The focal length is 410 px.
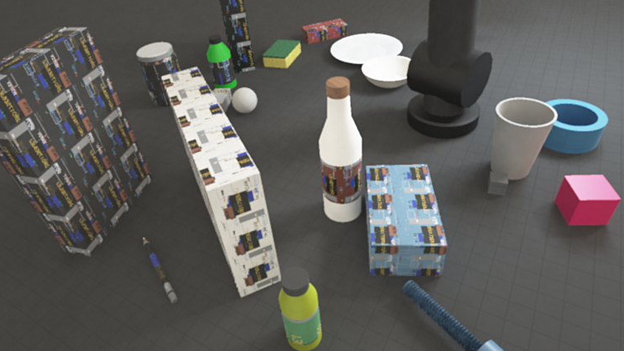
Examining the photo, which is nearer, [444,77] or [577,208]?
[577,208]

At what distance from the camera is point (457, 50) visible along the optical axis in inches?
27.70

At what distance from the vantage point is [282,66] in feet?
3.565

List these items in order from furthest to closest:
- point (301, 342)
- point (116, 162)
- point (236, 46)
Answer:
point (236, 46) > point (116, 162) > point (301, 342)

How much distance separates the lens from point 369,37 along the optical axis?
1.161 metres

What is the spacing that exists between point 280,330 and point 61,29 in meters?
0.532

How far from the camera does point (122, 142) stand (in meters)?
0.680

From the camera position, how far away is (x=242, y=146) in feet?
1.604

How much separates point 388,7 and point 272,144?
813 mm

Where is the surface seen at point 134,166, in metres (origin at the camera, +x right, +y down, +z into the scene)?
(-0.319, -0.016, 0.717)

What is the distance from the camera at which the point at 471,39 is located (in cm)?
69.8

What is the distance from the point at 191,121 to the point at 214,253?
0.211 m

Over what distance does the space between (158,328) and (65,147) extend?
0.940 feet

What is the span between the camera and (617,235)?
600 millimetres

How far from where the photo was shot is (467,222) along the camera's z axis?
63.8 cm

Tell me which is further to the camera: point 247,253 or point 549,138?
point 549,138

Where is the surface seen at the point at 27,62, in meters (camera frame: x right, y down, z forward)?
(-0.360, -0.142, 0.494)
